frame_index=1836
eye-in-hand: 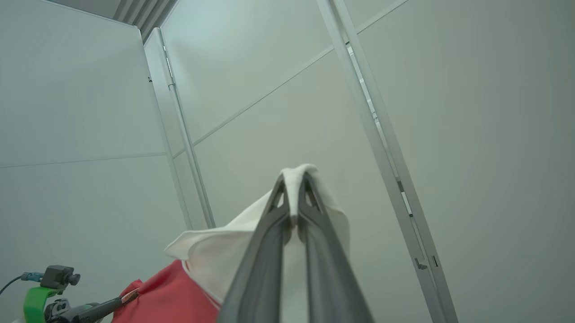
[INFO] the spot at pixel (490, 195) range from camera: 45.1 cm
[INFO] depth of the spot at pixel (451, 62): 46.2 cm
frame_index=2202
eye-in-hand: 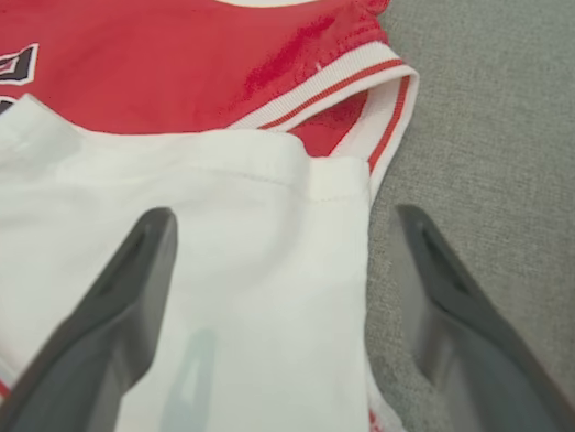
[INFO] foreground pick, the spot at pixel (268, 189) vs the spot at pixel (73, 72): the spot at pixel (268, 189)
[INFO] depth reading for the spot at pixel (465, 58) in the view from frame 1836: 45.0 cm
